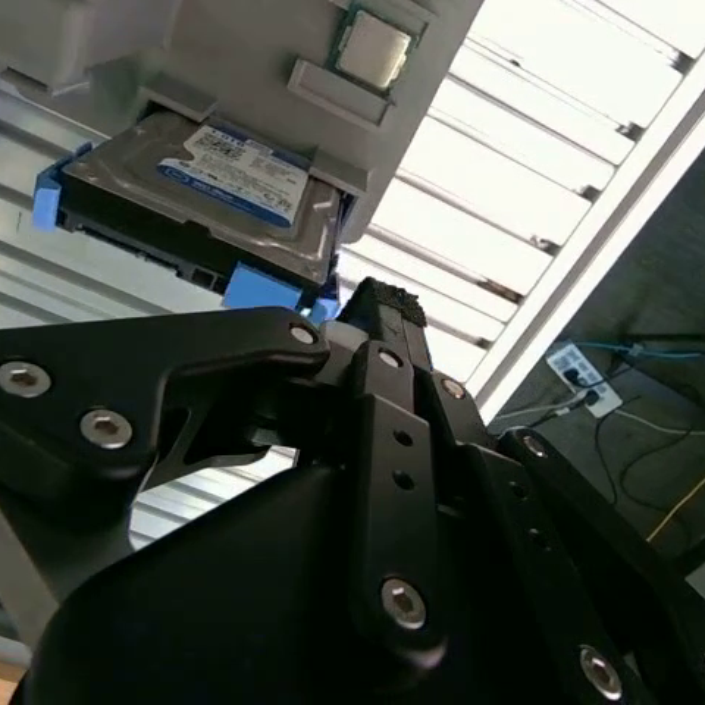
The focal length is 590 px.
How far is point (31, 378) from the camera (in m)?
0.074
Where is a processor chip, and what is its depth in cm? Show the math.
Location: (375, 47)
Endpoints: (342, 35), (403, 66)
Size in pixels = sqrt((403 - 342)^2 + (66 - 35)^2) = 68 px
Physical size ≈ 3.5 cm
Distance from the camera = focal length * physical size / size in pixels = 590 * 3.5 / 68 = 30.4 cm
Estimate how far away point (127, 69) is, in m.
0.320
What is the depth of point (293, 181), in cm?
29.2
